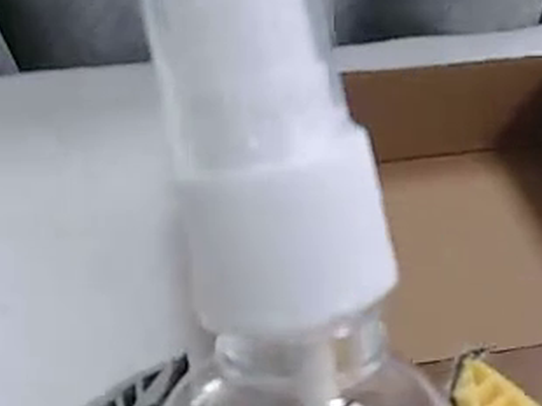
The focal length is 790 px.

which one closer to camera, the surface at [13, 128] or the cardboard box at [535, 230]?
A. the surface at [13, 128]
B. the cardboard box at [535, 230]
B
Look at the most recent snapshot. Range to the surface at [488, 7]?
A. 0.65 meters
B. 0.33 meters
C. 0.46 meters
C
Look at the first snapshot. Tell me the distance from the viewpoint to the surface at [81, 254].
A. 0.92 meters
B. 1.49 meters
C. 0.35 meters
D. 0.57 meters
C
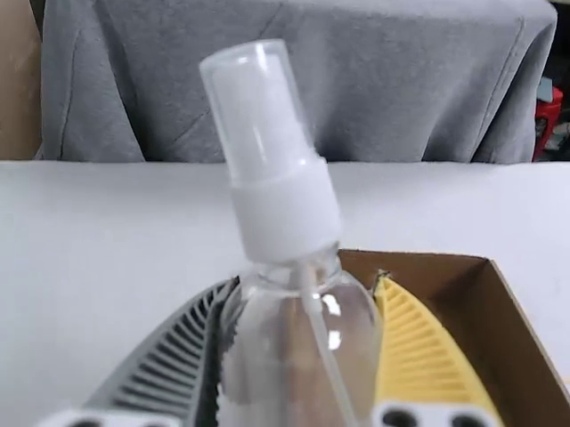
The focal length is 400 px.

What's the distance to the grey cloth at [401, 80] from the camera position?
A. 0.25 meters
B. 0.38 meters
B
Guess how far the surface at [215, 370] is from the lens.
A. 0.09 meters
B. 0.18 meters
A
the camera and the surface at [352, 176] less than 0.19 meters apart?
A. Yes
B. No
B
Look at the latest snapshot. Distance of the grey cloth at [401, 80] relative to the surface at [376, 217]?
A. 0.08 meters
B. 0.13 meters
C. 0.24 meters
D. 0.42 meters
B
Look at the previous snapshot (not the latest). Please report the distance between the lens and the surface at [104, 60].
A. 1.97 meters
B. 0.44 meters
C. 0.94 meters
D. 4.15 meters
B
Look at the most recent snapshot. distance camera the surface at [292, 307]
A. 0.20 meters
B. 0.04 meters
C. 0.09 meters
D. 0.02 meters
C
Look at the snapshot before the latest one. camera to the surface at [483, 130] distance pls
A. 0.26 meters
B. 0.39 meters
B
